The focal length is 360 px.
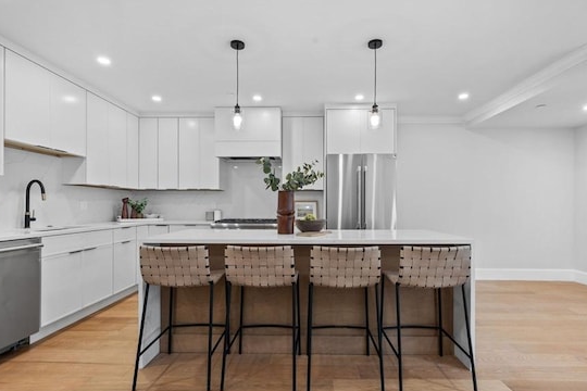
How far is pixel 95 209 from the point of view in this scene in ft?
15.7

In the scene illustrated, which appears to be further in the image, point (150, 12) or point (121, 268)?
point (121, 268)

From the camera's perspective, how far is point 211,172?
17.2 feet

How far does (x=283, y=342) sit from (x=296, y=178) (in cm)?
130

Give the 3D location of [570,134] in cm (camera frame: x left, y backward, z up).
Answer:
(-421, -540, 93)

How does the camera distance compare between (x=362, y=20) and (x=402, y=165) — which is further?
(x=402, y=165)

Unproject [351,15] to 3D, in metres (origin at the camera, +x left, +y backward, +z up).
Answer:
(-0.42, -2.61, 1.30)

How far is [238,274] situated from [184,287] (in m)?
0.54

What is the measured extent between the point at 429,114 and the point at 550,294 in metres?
2.93

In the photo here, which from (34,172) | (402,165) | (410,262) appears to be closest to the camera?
(410,262)

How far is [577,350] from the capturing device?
2.82 metres

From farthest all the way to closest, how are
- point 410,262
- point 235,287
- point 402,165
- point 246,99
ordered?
point 402,165
point 246,99
point 235,287
point 410,262

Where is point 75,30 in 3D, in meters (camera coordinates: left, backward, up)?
(1.71, -2.88, 1.29)

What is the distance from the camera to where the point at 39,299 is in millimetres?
3006

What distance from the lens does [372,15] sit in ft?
8.57

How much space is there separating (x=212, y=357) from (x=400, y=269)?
61.4 inches

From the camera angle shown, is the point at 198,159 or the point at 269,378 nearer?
the point at 269,378

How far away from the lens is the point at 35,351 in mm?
2902

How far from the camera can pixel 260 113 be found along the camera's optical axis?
16.4 ft

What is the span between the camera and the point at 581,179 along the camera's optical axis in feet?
17.2

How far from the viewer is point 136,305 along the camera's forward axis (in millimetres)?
4209

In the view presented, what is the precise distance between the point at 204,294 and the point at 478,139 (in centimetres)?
475

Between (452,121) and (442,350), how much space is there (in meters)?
3.84
